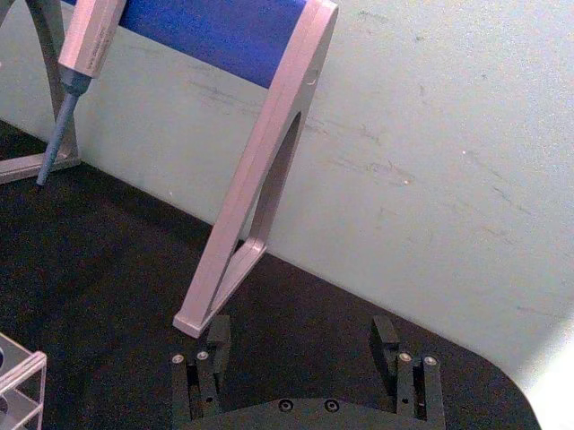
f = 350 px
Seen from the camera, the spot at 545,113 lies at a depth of 32.5 centimeters.
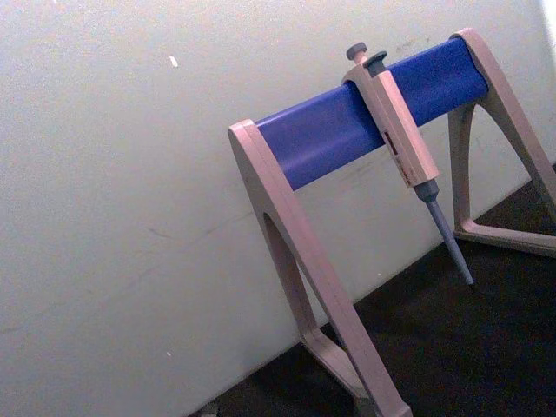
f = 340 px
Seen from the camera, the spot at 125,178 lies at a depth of 33.4 centimeters.
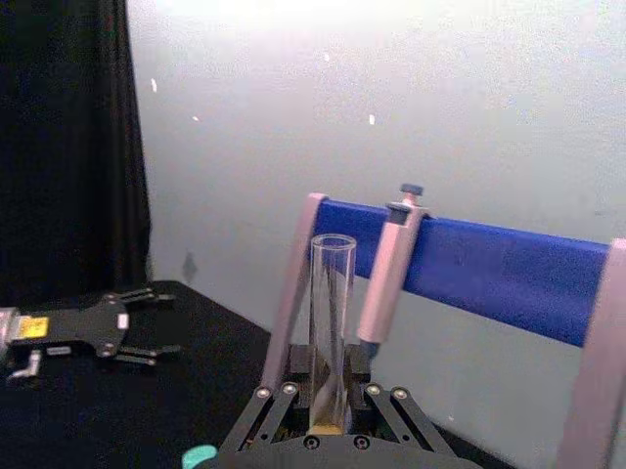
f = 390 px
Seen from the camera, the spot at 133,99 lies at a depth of 91.8 centimeters.
